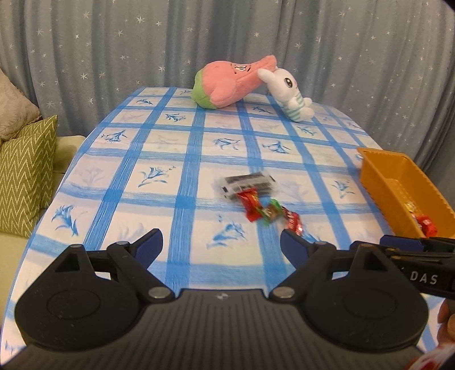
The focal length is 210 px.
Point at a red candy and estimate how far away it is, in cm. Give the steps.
Position in the image: (248, 197)
Endpoints: (245, 190), (258, 219)
Span in the image = √((258 - 245)² + (219 - 190)²) = 32 px
Actual span ≈ 4.5 cm
Depth = focal length × actual span / span in the image = 210 × 4.5 / 32 = 29.5 cm
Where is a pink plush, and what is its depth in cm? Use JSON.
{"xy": [225, 82], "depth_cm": 48.6}
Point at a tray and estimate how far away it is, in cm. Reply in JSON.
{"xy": [392, 179], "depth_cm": 40.8}
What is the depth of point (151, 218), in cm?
27.3
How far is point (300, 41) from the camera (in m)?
0.62
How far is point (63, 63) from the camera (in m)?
0.62
